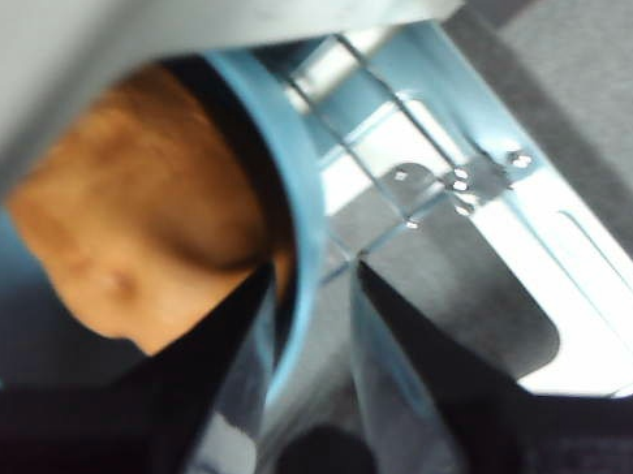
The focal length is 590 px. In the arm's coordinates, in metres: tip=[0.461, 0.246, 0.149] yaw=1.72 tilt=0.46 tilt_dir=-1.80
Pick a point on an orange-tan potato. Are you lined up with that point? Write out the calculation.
Orange-tan potato: at (145, 229)
Going straight down, the gripper lands at: (318, 275)
Offset right in the image: about -0.039 m
Offset up in the image: about 0.008 m
Image right, in the arm's axes = (cos(yaw), sin(yaw)) = (cos(1.72), sin(1.72)) = (-0.149, 0.989)
Image up, in the arm's axes = (-sin(yaw), cos(yaw)) = (-0.989, -0.149)
Move = offset right * image right + offset up * image up = -0.039 * (-0.149, 0.989) + 0.008 * (-0.989, -0.149) = (-0.002, -0.040) m
Goal = tip + move = (0.461, 0.246) + (-0.002, -0.040) = (0.459, 0.206) m
Distance to move = sqrt((-0.002)^2 + (-0.040)^2) = 0.040 m
Lined up (within 0.02 m)? 0.040 >= 0.02, so no
